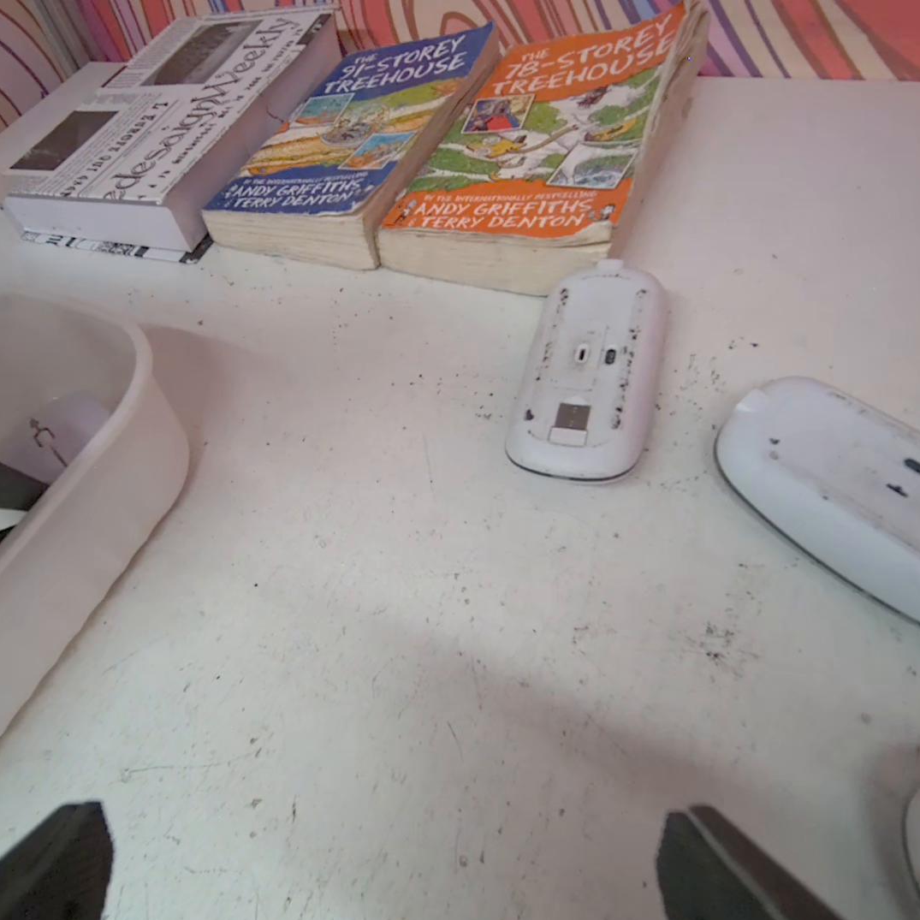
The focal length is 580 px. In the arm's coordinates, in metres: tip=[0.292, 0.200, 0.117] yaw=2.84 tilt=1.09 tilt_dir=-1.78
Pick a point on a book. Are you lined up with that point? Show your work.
Book: at (305, 201)
Going straight down, the gripper lands at: (456, 891)
Offset right in the picture ≈ -0.070 m
Offset up in the picture ≈ 0.329 m
Picture right, in the arm's axes = (cos(yaw), sin(yaw)) = (cos(2.84), sin(2.84)) = (-0.955, 0.297)
Picture up, in the arm's axes = (-sin(yaw), cos(yaw)) = (-0.297, -0.955)
Move = offset right × picture right + offset up × picture up = -0.070 × (-0.955, 0.297) + 0.329 × (-0.297, -0.955) = (-0.031, -0.335) m
Goal = tip + move = (0.292, 0.200) + (-0.031, -0.335) = (0.261, -0.135) m
Distance to move = √((-0.031)² + (-0.335)²) = 0.336 m
Lined up (within 0.02 m)? 0.336 ≥ 0.02, so no
